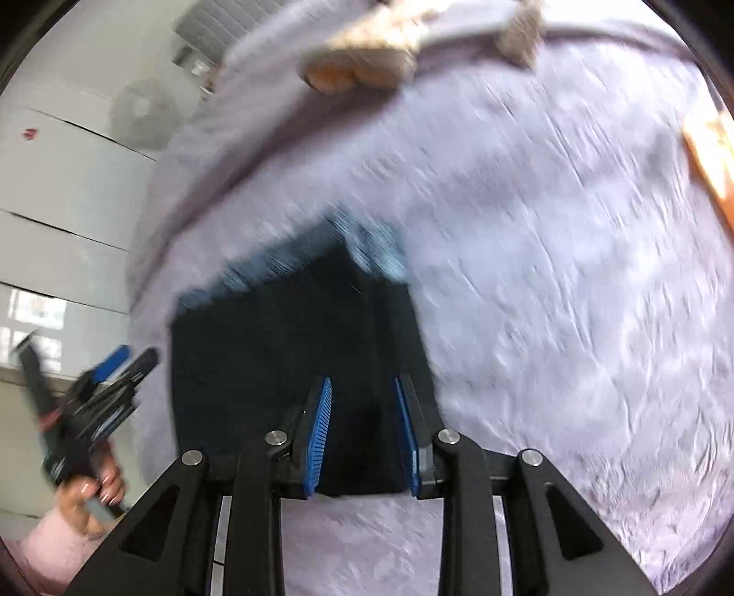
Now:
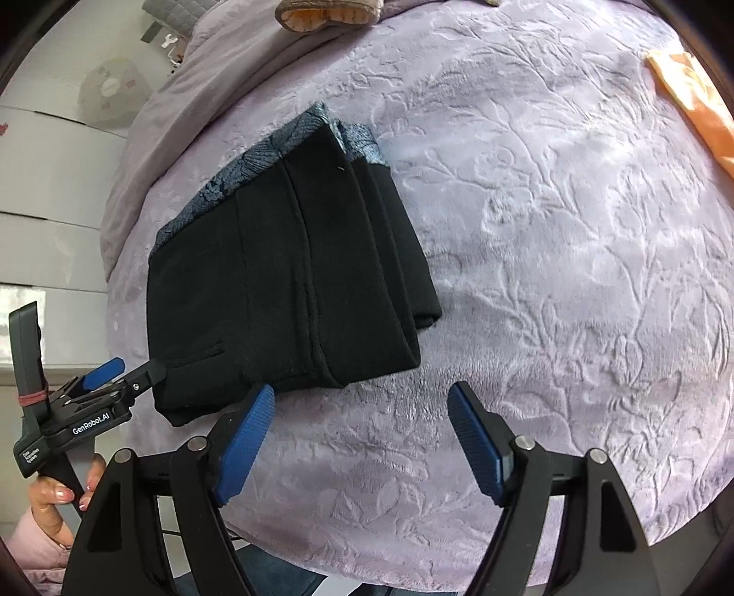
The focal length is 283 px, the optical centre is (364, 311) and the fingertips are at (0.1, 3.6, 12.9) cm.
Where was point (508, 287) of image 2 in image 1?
[510, 418]
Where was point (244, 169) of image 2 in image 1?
[267, 267]
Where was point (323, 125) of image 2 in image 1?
[343, 244]
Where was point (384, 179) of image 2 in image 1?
[402, 300]
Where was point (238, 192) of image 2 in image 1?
[260, 289]
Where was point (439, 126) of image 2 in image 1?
[466, 229]
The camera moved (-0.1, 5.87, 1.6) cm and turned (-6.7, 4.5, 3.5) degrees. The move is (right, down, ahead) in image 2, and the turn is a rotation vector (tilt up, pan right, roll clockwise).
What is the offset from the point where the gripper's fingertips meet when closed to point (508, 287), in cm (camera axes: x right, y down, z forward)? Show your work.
In image 1: (510, 418)
Lens distortion: too large to triangulate
Depth ~ 15.5 cm
Right of the camera ~ 8.8 cm
Down from the camera ~ -1.4 cm
Offset = (right, down, depth) - fingertips = (8.8, -1.4, 15.5) - (0.1, 3.6, 12.9) = (8.7, -5.0, 2.6) cm
Between the fingers? no
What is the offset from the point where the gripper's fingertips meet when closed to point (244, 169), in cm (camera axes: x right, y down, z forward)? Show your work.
In image 1: (267, 267)
Lens distortion: too large to triangulate
Depth ~ 19.0 cm
Right of the camera ~ -9.5 cm
Down from the camera ~ -11.3 cm
Offset = (right, down, depth) - fingertips = (-9.5, -11.3, 19.0) - (0.1, 3.6, 12.9) = (-9.6, -14.9, 6.1) cm
Between the fingers? no
